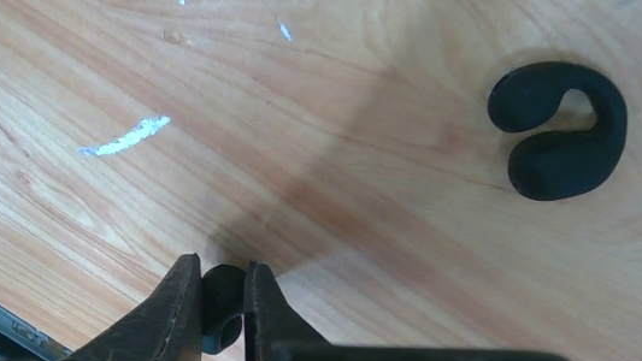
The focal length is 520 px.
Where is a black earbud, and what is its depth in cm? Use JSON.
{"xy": [561, 163], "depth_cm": 9.8}
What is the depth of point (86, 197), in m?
0.16
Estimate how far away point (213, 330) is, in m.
0.14
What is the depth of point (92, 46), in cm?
13.1
